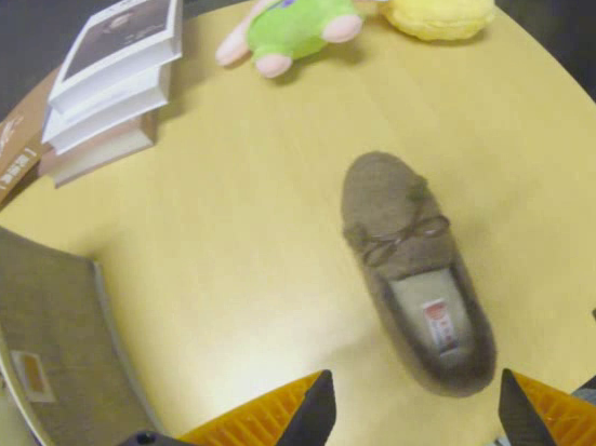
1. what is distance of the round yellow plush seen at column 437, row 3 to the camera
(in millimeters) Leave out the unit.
354
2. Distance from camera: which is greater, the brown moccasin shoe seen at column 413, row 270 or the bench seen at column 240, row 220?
bench
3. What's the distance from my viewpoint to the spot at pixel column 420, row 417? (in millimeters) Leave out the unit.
248
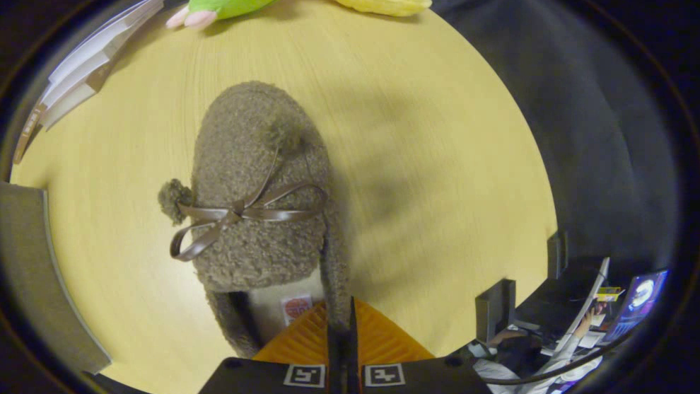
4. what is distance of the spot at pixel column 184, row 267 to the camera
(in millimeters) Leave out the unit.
142
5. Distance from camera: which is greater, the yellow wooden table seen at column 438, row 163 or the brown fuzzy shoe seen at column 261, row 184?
yellow wooden table
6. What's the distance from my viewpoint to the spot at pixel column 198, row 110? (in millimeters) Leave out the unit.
165
